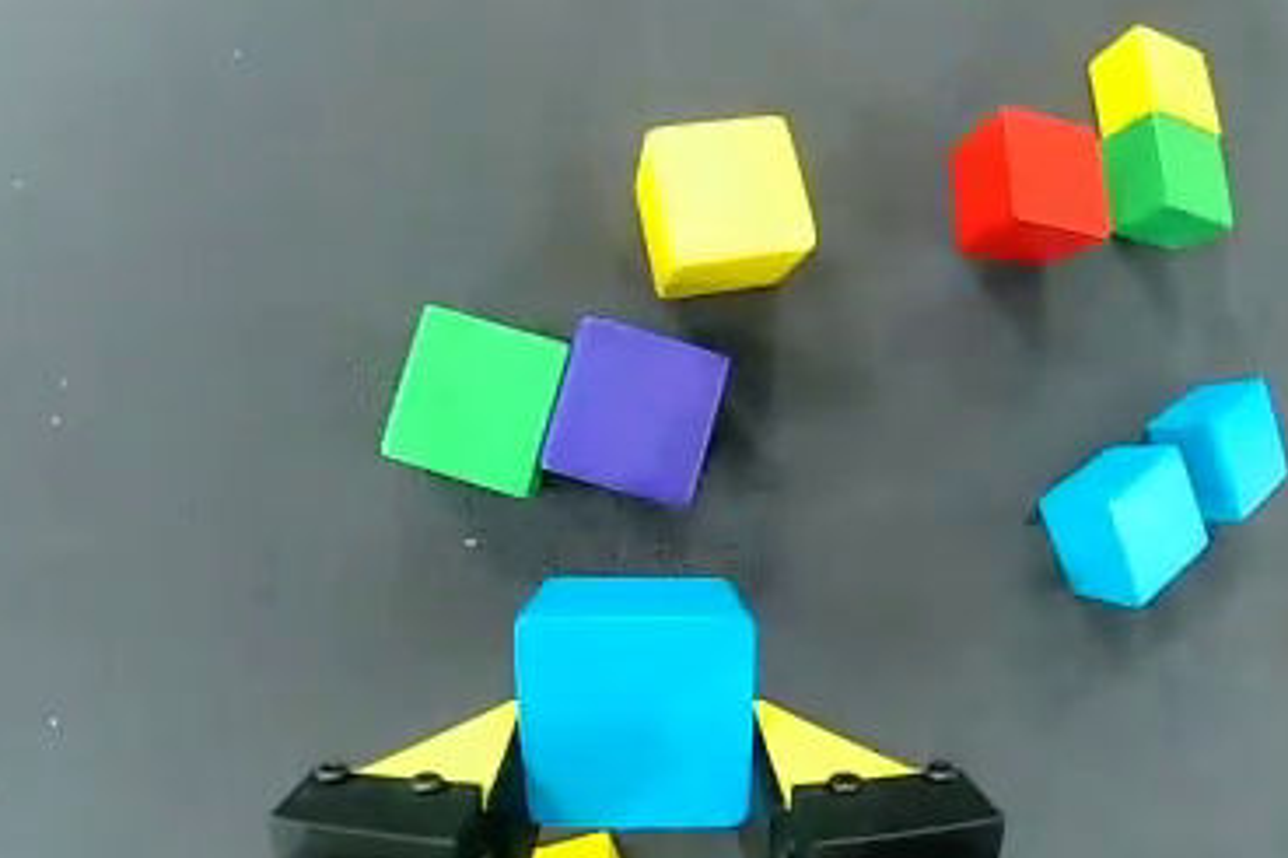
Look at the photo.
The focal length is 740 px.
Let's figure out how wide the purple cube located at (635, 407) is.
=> About 1 inch, judging by the image.
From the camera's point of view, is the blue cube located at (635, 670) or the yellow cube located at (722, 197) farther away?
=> I'd go with the yellow cube.
